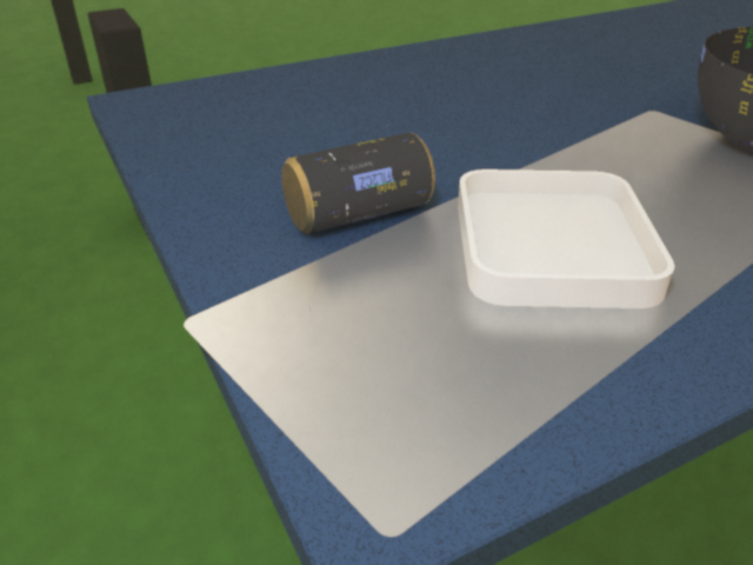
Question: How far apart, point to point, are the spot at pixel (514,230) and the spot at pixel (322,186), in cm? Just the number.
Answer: 17.1

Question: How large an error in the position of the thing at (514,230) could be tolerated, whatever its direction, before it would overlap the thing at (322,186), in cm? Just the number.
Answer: 2.4

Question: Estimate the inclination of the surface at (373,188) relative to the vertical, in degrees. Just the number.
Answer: 16

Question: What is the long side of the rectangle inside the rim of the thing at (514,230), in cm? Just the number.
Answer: 16.1

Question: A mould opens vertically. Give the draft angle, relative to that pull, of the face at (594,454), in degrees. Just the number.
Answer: 90

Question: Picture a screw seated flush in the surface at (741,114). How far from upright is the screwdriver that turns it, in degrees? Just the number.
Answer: 72

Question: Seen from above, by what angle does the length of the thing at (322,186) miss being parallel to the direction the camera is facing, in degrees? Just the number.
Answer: 63

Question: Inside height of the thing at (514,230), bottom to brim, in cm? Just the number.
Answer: 2.2

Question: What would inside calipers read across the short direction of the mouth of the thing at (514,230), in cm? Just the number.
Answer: 14.3

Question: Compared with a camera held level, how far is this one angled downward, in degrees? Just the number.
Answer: 36

